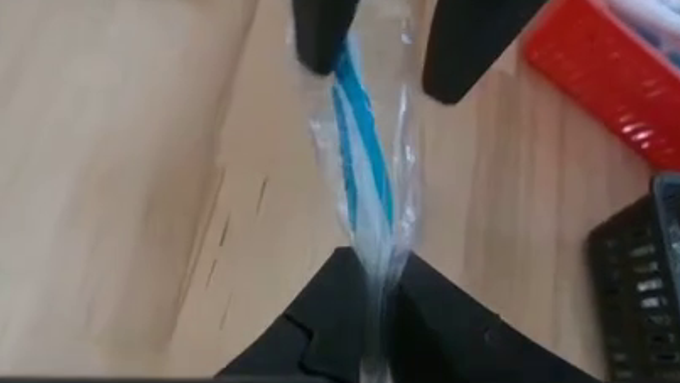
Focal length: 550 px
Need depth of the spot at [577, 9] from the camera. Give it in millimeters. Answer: Roughly 246 mm.
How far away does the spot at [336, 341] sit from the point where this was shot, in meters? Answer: Its depth is about 0.068 m.
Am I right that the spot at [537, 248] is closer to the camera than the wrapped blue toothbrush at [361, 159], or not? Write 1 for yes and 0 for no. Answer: 0
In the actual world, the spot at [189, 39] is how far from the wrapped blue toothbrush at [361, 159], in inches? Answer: My estimate is 5.6 in.
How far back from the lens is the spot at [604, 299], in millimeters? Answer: It's roughly 248 mm from the lens.
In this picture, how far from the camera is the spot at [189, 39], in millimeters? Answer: 220 mm.
